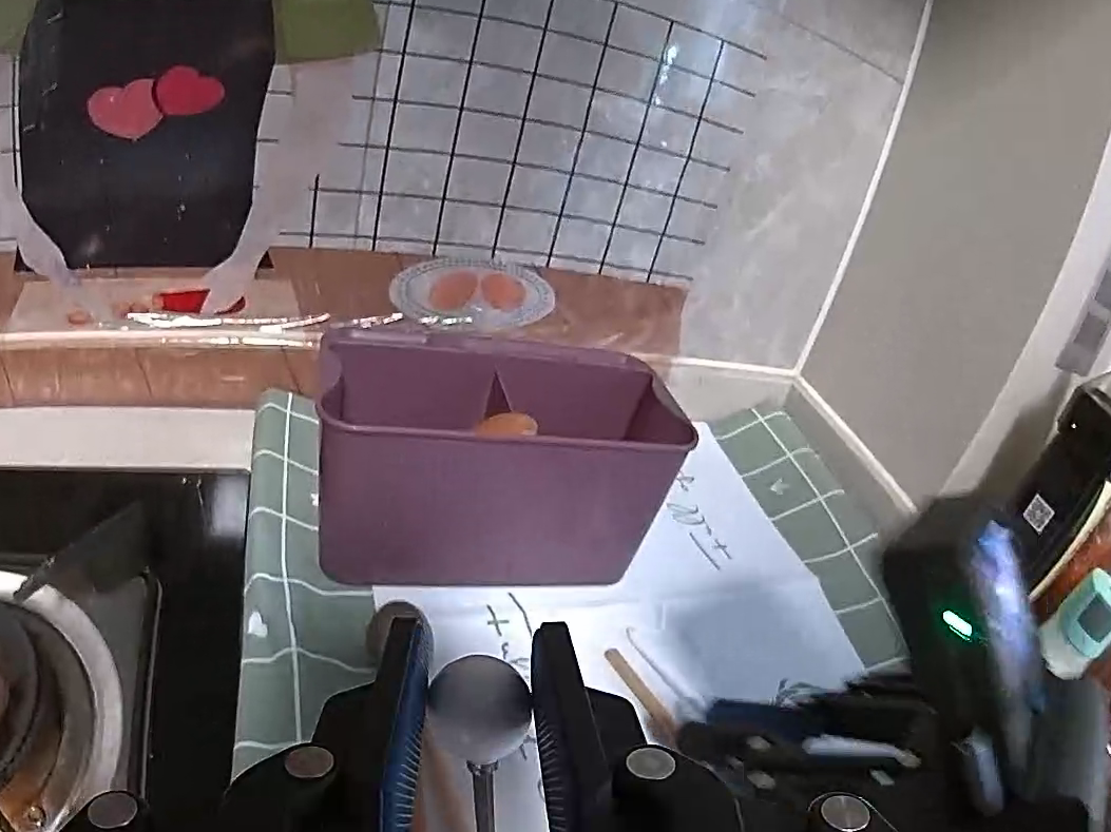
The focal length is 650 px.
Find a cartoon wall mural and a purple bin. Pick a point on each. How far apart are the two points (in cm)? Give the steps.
Cartoon wall mural: pixel (147, 12), depth ≈ 26.8 cm
Purple bin: pixel (422, 501), depth ≈ 30.8 cm
Difference in the image plane ≈ 32.1 cm
Depth difference = 30.8 - 26.8 = 4.0 cm
Straight-line distance = sqrt(difference in the image plane^2 + depth difference^2) = sqrt(32.1^2 + 4.0^2) = 32.3 cm
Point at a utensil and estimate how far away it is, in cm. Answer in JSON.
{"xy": [475, 701], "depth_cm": 11.2}
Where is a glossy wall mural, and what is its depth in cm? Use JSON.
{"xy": [18, 69], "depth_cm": 26.2}
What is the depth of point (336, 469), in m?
0.291
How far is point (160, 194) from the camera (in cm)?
34.5
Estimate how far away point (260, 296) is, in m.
0.407
